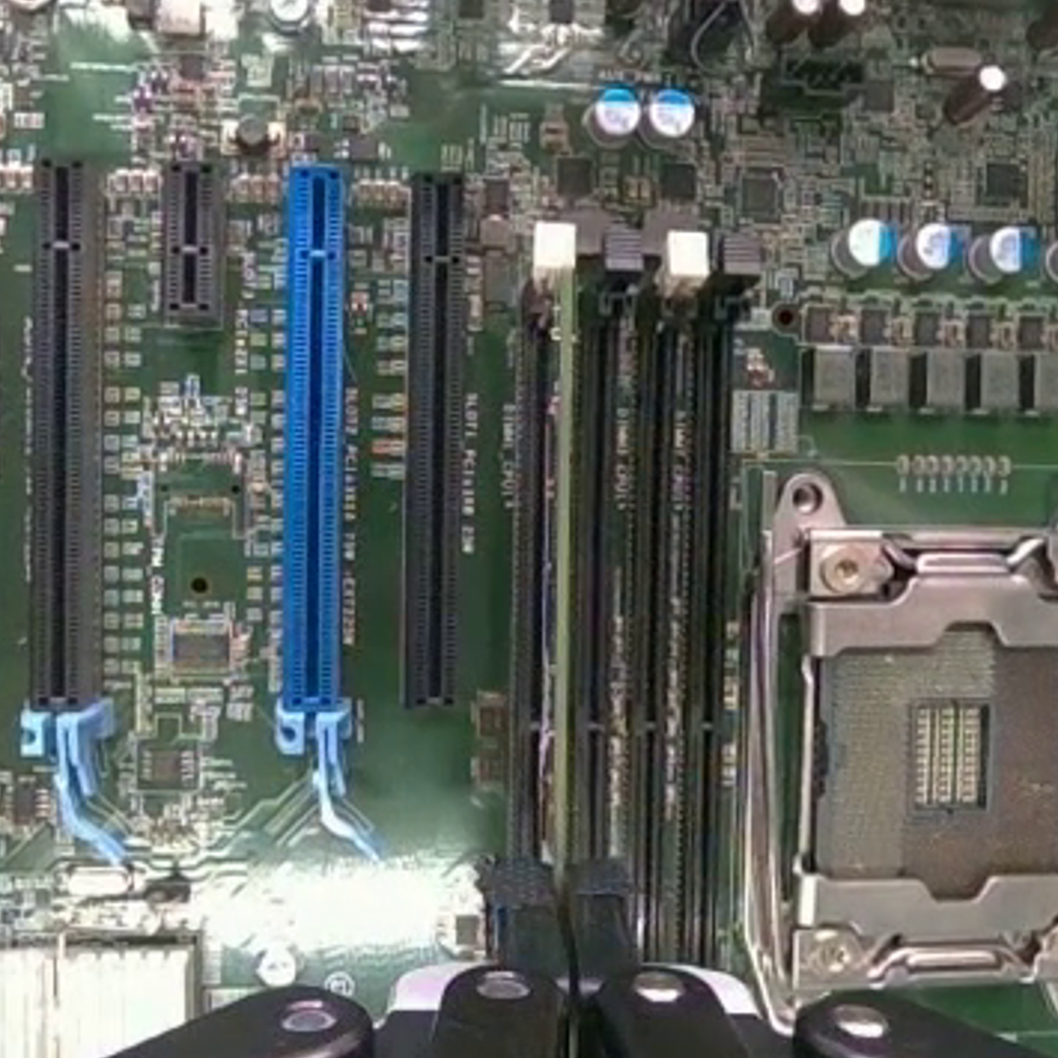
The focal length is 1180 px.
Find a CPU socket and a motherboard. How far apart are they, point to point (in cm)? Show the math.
CPU socket: pixel (943, 764), depth ~ 21.6 cm
Motherboard: pixel (275, 436), depth ~ 20.3 cm
Offset in the image plane ~ 13.4 cm
Depth offset = 21.6 - 20.3 = 1.3 cm
Distance = sqrt(offset in the image plane**2 + depth offset**2) = sqrt(13.4**2 + 1.3**2) = 13.5 cm
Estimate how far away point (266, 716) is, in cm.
20.5
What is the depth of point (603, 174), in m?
0.208
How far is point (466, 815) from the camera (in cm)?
20.9
